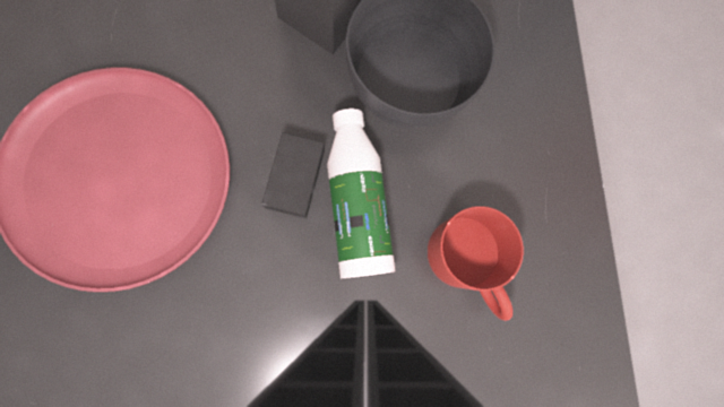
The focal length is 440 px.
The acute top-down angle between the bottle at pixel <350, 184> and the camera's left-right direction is 83°.
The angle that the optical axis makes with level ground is 79°.
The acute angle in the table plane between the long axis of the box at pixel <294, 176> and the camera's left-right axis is 77°.
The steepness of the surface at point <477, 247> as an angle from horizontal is 0°.
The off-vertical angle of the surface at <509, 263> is 1°.
